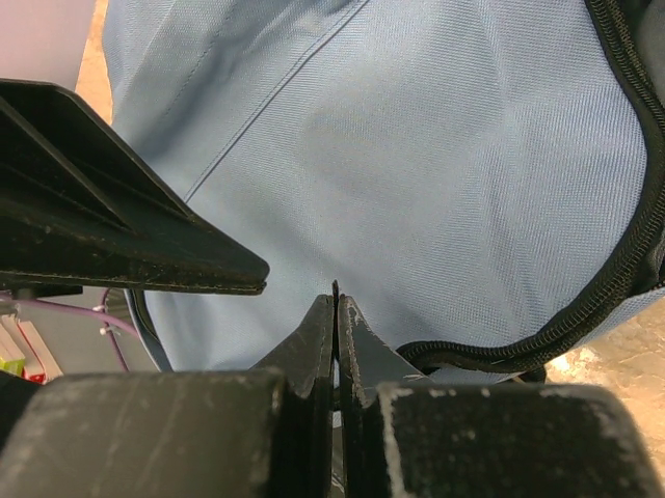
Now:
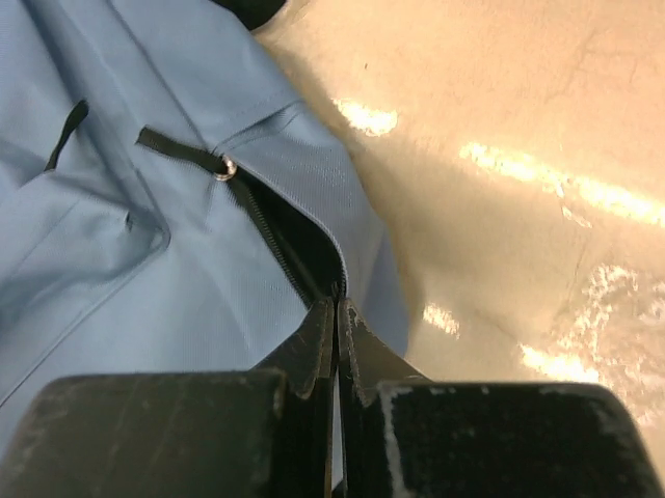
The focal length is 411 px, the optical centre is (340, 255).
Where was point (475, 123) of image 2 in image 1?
out of view
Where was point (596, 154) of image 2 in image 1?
out of view
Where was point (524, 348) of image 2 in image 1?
out of view
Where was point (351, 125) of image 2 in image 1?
out of view
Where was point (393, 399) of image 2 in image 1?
on the gripper
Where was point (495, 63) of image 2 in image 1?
out of view
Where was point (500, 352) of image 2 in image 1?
out of view
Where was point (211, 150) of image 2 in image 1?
out of view
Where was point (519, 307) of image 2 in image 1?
out of view
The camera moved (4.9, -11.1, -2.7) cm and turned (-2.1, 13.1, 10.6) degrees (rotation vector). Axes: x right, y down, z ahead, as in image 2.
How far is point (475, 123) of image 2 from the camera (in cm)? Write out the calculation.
Match in image 1: out of view, so can't triangulate
Depth ~ 24.3 cm
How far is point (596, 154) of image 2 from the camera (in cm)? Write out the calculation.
Match in image 1: out of view, so can't triangulate
Depth ~ 22.5 cm
